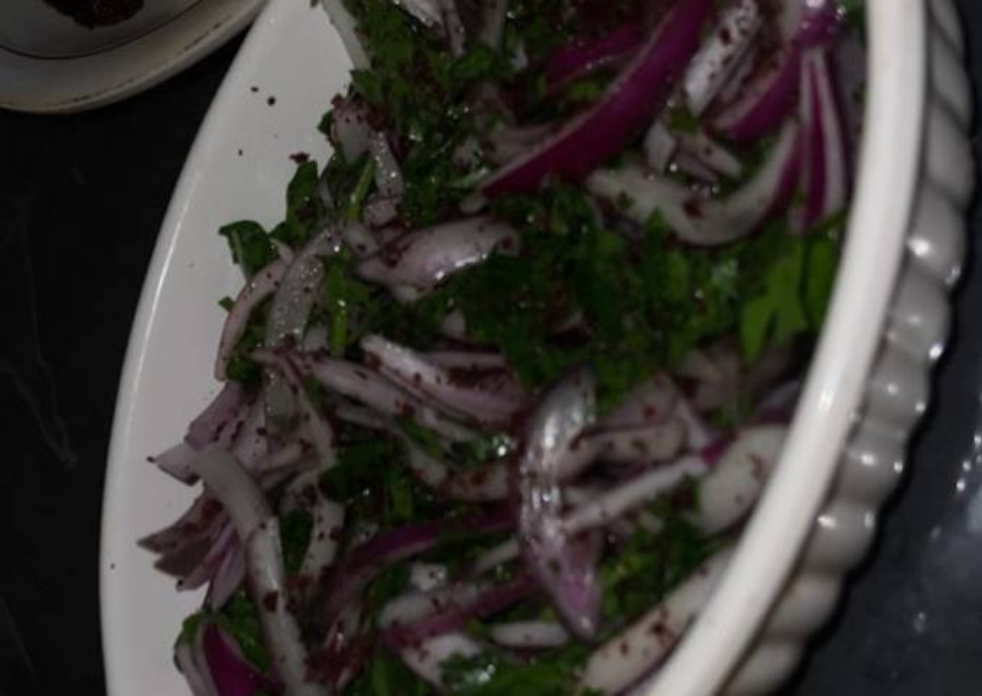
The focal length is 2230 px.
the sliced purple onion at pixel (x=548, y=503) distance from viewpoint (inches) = 17.8
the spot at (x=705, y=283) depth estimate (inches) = 17.3
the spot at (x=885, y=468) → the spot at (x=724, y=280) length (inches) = 1.9
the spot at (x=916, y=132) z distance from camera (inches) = 16.3
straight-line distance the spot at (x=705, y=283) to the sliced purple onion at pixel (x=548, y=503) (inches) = 2.2
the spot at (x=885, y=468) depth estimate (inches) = 17.0
